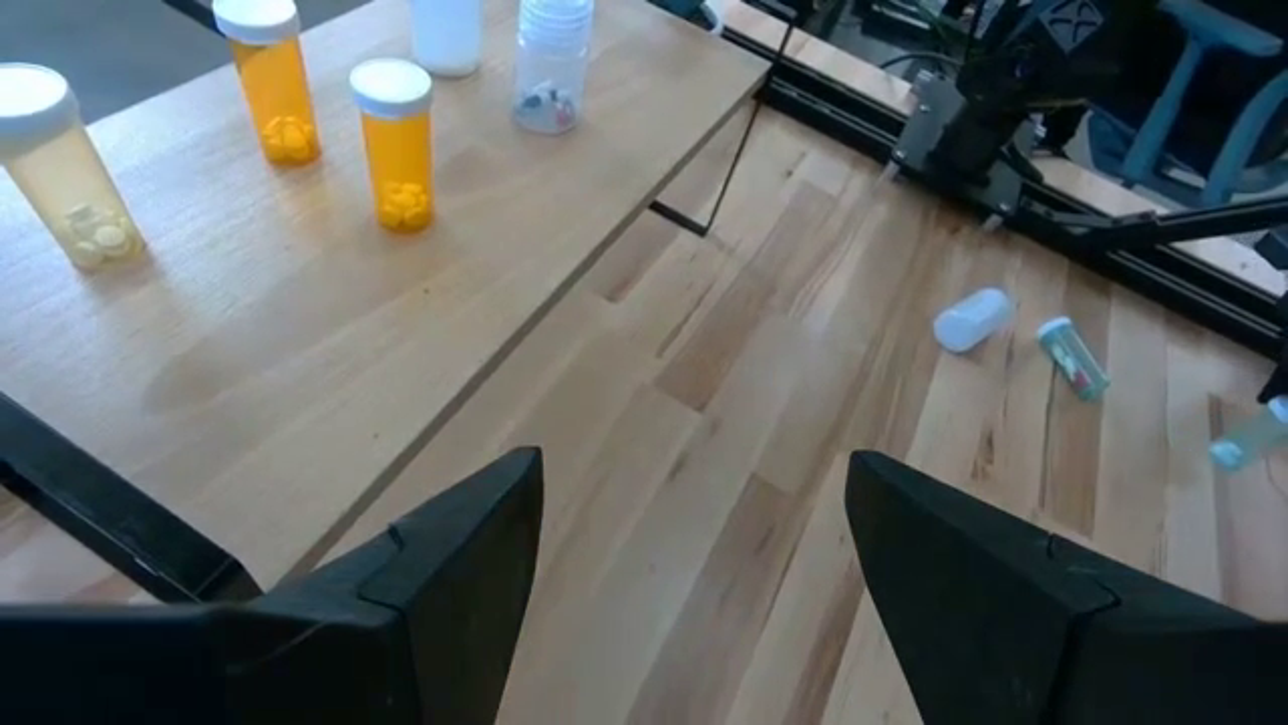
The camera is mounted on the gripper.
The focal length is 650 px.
Operator: Looking at this photo, which side of the small yellow bottle at (x=391, y=83) holds the pale yellow bottle at (x=51, y=160), right or left?
Robot: left
Operator: Which image half, right or left, should the arm drop a lid in so it is on the other side from the white bottle at (x=981, y=313)?
Robot: left
Operator: Suppose you list the objects from nearest to farthest relative to the camera. Is the pale yellow bottle at (x=51, y=160) listed earlier than the white bottle at (x=981, y=313)?
Robot: yes
Operator: If the camera's view of one object were obstructed by the other after lining them up, which would be doing the obstructing, the pale yellow bottle at (x=51, y=160) or the white bottle at (x=981, y=313)?
Robot: the pale yellow bottle
Operator: Would a right-to-left scan of this photo reach the white bottle at (x=981, y=313) before the pale yellow bottle at (x=51, y=160)?
Robot: yes
